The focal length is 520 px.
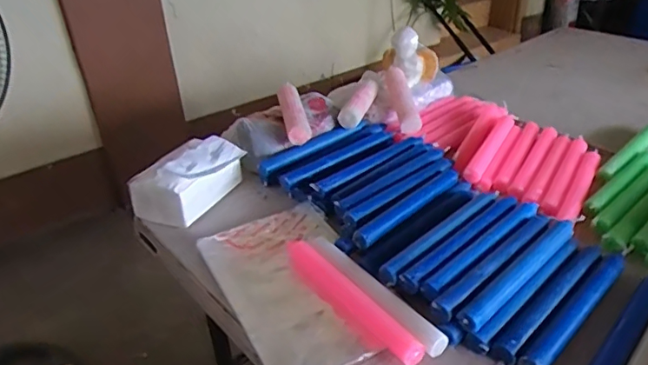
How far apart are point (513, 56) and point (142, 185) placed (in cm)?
86.7

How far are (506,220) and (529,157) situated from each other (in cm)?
20.7

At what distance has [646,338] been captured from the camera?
0.470 meters

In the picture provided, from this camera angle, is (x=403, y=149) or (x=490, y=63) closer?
(x=403, y=149)

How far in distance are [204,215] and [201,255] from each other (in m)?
0.099

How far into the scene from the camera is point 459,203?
25.12 inches

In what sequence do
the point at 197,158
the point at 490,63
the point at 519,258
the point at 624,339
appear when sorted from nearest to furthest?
the point at 624,339 < the point at 519,258 < the point at 197,158 < the point at 490,63

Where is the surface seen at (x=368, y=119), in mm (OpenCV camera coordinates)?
(72, -101, 834)

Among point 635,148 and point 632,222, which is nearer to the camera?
point 632,222

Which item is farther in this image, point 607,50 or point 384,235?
point 607,50

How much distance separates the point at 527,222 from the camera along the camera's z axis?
0.585m

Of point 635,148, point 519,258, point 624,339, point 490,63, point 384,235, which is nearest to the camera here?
point 624,339

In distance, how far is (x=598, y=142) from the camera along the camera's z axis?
839 millimetres

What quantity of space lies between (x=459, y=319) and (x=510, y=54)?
85.1 centimetres

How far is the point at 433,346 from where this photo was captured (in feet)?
1.516

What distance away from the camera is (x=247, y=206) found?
2.400 feet

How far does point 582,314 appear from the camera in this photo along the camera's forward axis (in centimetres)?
49.6

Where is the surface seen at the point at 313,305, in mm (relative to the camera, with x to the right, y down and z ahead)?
(-11, 127, 535)

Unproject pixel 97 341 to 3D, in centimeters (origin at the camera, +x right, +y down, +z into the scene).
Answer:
(-68.5, 48.3, 156.6)

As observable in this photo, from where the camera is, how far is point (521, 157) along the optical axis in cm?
75.3

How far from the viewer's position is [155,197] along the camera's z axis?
0.673 m

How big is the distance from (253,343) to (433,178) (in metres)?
0.319

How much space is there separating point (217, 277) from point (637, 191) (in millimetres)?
535
